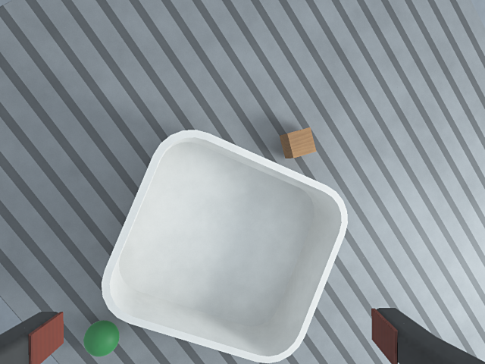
[INFO] closest to lens, the point at (238, 238) or the ball at (100, 338): ball at (100, 338)
[INFO] measured depth of the block at (297, 143) (inches): 17.8
[INFO] Euclidean the bin at (224, 249)–the block at (297, 143) (inches): 6.6
